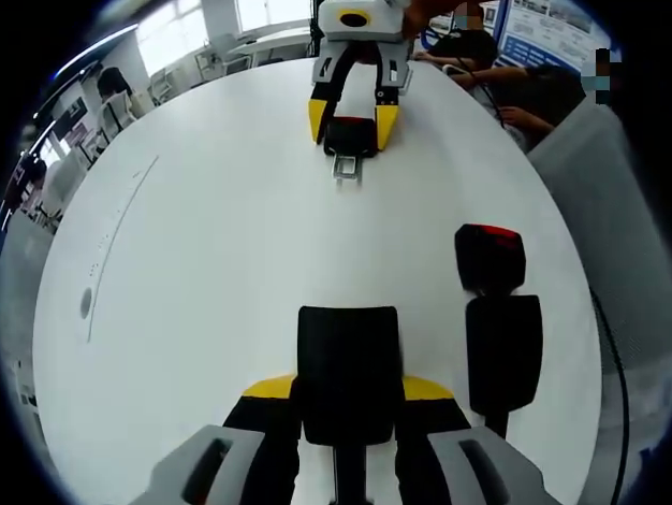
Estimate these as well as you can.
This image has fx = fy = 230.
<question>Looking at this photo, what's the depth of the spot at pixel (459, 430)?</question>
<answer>Approximately 4.9 centimetres</answer>
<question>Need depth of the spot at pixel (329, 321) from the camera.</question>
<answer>Approximately 10.0 centimetres</answer>
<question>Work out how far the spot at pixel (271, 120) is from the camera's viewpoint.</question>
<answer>Approximately 26.1 centimetres</answer>
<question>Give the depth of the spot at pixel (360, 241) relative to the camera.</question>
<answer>Approximately 16.2 centimetres</answer>
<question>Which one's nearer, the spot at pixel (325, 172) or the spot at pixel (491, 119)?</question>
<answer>The spot at pixel (325, 172)</answer>
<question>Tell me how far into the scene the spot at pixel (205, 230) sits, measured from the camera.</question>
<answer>Approximately 17.7 centimetres</answer>
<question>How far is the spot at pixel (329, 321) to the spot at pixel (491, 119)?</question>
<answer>Approximately 41.4 centimetres</answer>
